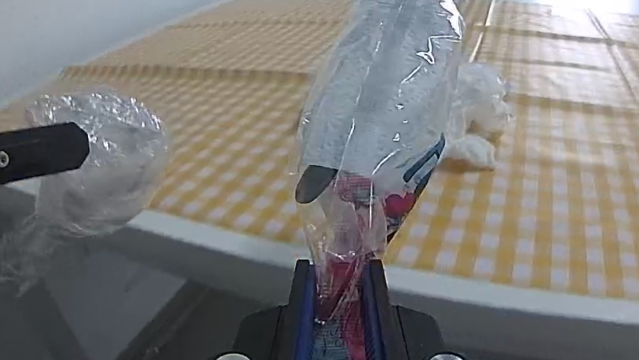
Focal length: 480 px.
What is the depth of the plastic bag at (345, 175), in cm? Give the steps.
True size ~ 3.4 cm
Endpoints: (297, 158), (414, 199)
Size in the image = sqrt((414 - 297)**2 + (199 - 158)**2) = 124 px
Distance from the camera = focal length * true size / size in the image = 480 * 3.4 / 124 = 13.2 cm
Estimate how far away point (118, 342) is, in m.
0.976
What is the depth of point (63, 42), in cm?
76.4
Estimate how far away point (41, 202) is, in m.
0.192
